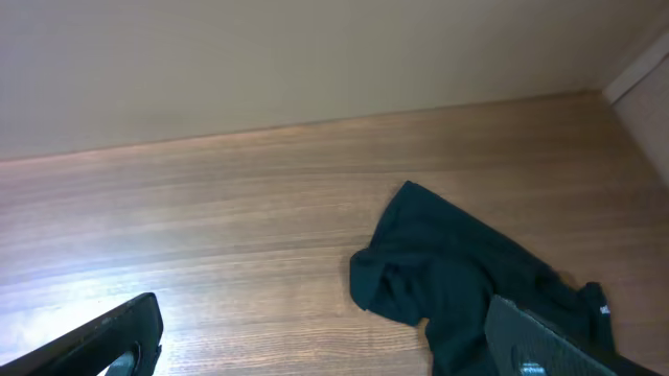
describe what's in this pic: A dark, crumpled piece of fabric lies on a wood-grain surface next to a plain pale wall, with black gripper jaws at the bottom corners.
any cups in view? No, no cups.
Estimate depth: the plain wall at pixel (313, 63). In inches, please. A rough figure will do. around 19 inches
Pixel (561, 298) or pixel (282, 137), which one's closer? pixel (561, 298)
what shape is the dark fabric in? It's an irregular, crumpled shape with folds and uneven edges.
